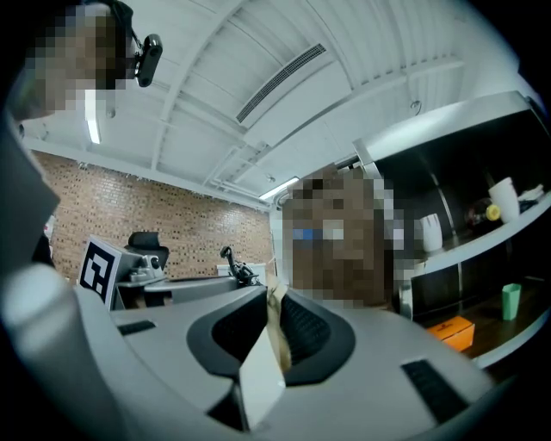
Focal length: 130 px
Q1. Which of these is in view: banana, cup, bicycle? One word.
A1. Cup

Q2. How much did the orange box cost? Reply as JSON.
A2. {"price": null, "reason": "can't tell from the photo"}

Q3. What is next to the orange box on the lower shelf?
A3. A green cup is next to the orange box.

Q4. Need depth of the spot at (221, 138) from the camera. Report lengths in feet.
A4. about 6.4 ft

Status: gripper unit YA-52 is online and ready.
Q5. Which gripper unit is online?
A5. The gripper unit online is YA-52.

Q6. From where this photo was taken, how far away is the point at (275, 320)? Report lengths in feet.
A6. about 0.3 ft

